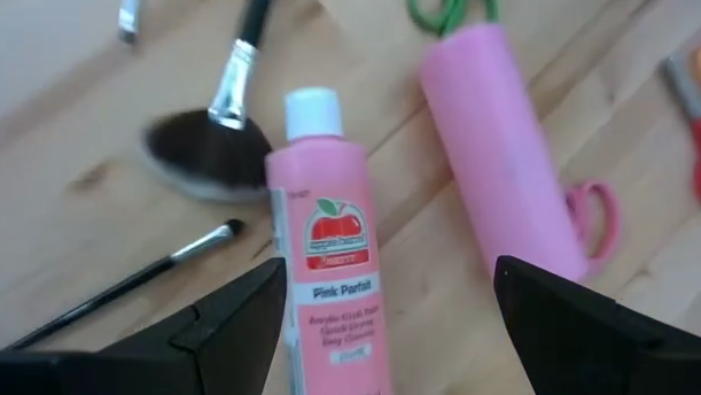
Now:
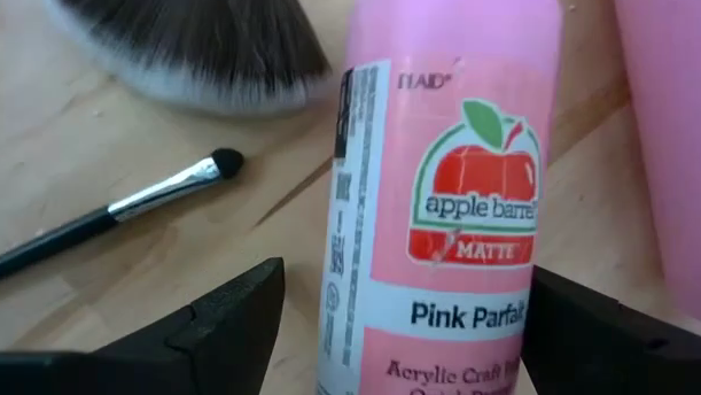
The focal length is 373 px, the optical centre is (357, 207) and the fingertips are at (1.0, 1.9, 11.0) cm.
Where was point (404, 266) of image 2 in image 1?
[306, 274]
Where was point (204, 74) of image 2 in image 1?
[223, 184]
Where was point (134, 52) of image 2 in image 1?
[187, 176]
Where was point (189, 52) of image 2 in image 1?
[215, 174]
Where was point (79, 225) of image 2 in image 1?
[155, 266]
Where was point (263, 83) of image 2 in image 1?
[252, 185]
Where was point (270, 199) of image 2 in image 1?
[258, 244]
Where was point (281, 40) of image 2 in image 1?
[258, 166]
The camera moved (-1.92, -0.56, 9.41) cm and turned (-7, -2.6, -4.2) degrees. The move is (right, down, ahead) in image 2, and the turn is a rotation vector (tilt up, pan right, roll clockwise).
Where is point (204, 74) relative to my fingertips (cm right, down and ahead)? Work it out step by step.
Same point in image 1: (223, 184)
Lens distortion: small
Corrected for the turn = (223, 184) rotated by (7, 2.6, 4.2) degrees = (243, 129)
Disparity in y = 129 − 74 = 55 px
Pixels from centre = 129 − 207 = -78 px
Depth = (focal length × move down − pixels from centre × move ahead) / disparity = (373 × (-0.56) − (-78) × 9.41) / 55 = (-208.88 − (-733.98)) / 55 = 525.1 / 55 = 9.5 cm
Right of the camera = (x − centre x) × depth / focal length = (204 − 357) × 9.5 / 373 = -3.9 cm
Down from the camera = (y − centre y) × depth / focal length = (74 − 207) × 9.5 / 373 = -3.4 cm
From the fingertips = (right, down, depth) − fingertips = (-3.9, -3.4, 9.5) − (1.0, 1.9, 11.0) = (-4.9, -5.3, -1.5) cm
Between the fingers? no
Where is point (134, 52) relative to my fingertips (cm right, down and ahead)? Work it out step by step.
Same point in image 1: (187, 176)
Lens distortion: small
Corrected for the turn = (187, 176) rotated by (7, 2.6, 4.2) degrees = (208, 119)
Disparity in x = 208 − 134 = 74 px
Pixels from centre = 208 − 357 = -149 px
Depth = (focal length × move right − pixels from centre × move ahead) / disparity = (373 × (-1.92) − (-149) × 9.41) / 74 = (-716.16 − (-1402.09)) / 74 = 685.93 / 74 = 9.3 cm
Right of the camera = (x − centre x) × depth / focal length = (134 − 357) × 9.3 / 373 = -5.6 cm
Down from the camera = (y − centre y) × depth / focal length = (52 − 207) × 9.3 / 373 = -3.9 cm
From the fingertips = (right, down, depth) − fingertips = (-5.6, -3.9, 9.3) − (1.0, 1.9, 11.0) = (-6.6, -5.8, -1.7) cm
Between the fingers? no
